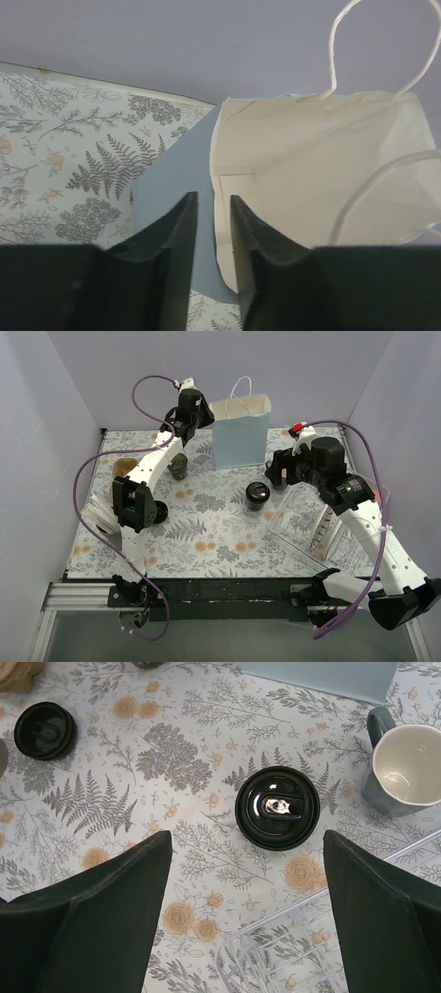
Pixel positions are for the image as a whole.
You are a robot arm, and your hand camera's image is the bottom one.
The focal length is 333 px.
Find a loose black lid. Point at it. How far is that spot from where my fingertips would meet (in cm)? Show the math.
Where the fingertips would meet: at (246, 838), depth: about 14.9 cm
Loose black lid: at (45, 730), depth: about 50.3 cm
Ahead = object depth - fingertip depth = 50.3 - 14.9 = 35.4 cm
Right of the fingertips: about -31.1 cm
Down from the fingertips: about -11.9 cm
Distance = sqrt(ahead^2 + right^2 + down^2) = sqrt(35.4^2 + (-31.1)^2 + (-11.9)^2) = 48.6 cm
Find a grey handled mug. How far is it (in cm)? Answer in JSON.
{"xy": [410, 771], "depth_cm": 36.3}
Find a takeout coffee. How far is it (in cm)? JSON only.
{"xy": [277, 807], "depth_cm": 33.6}
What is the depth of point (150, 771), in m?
0.49
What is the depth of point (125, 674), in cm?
53.5
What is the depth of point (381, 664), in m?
0.38
